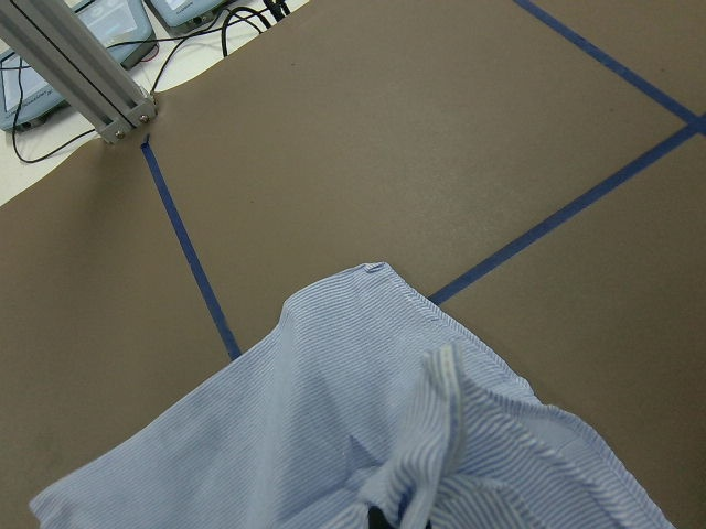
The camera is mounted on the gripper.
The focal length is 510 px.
How far away from the viewer does the point at (159, 439) sit?
[A] 39 centimeters
[B] 24 centimeters
Answer: [A] 39 centimeters
How far from the point at (159, 439) is the point at (651, 498)?
[A] 54 centimeters
[B] 33 centimeters
Answer: [B] 33 centimeters
please estimate depth for the point at (651, 498)
[A] 29 centimeters
[B] 60 centimeters
[C] 14 centimeters
[D] 124 centimeters
Answer: [A] 29 centimeters
nearer the camera? the point at (473, 280) or the point at (135, 20)
[A] the point at (135, 20)
[B] the point at (473, 280)
Answer: [B] the point at (473, 280)
How far does the camera sit from the point at (158, 284)?
[A] 415 centimeters
[B] 97 centimeters
[C] 47 centimeters
[D] 200 centimeters
Answer: [C] 47 centimeters
If I'm looking through this camera, how far away is the point at (242, 90)?
[A] 56 centimeters
[B] 202 centimeters
[C] 86 centimeters
[D] 131 centimeters
Answer: [A] 56 centimeters
Where along the depth axis is the point at (189, 177), counting from the camera?
[A] 30 centimeters
[B] 52 centimeters
Answer: [B] 52 centimeters
